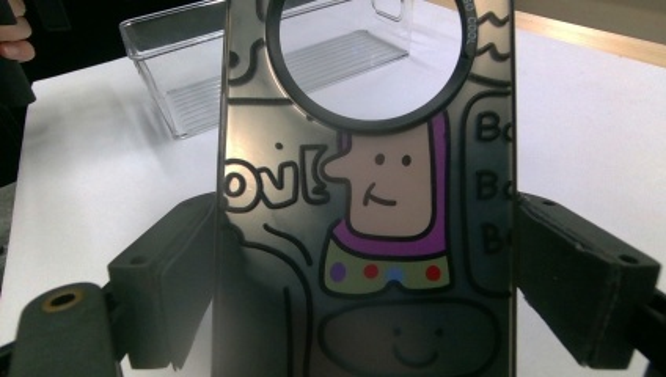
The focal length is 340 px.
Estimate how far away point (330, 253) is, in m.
0.075
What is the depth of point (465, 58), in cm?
7.8
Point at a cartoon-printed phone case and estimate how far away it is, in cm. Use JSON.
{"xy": [366, 286], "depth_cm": 7.5}
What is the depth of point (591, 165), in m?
0.216
